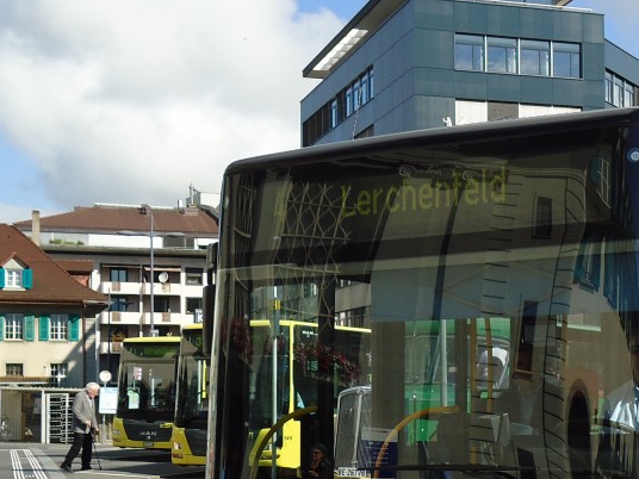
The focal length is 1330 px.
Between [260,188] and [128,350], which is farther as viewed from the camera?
[128,350]

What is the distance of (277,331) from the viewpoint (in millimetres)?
6741

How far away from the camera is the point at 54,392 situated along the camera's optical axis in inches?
2220

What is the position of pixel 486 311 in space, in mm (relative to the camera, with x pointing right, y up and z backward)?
(771, -330, -6102)

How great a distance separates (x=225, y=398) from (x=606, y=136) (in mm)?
2392

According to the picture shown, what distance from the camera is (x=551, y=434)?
5.74 m

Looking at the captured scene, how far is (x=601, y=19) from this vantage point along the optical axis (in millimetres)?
58057

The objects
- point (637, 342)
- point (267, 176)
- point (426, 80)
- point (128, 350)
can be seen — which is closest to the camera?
point (637, 342)

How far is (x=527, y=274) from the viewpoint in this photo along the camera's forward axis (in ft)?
19.6

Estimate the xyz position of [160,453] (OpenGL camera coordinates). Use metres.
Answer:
(-4.81, -6.49, -40.70)

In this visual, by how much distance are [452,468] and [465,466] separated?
0.07m

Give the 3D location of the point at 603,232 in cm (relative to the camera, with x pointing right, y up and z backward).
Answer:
(126, 3, -584)

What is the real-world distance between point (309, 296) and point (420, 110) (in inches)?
1937

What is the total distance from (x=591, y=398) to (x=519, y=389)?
0.35 m

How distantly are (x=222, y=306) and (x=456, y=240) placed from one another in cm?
143

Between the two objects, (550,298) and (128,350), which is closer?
(550,298)

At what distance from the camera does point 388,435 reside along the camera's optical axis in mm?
6300

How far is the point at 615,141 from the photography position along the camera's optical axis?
590 centimetres

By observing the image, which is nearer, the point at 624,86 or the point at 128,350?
the point at 128,350

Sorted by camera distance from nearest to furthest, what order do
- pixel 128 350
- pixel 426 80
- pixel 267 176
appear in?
pixel 267 176 → pixel 128 350 → pixel 426 80

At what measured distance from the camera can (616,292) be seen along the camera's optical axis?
5.76 metres

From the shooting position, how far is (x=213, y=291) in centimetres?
736

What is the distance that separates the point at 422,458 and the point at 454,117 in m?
49.8
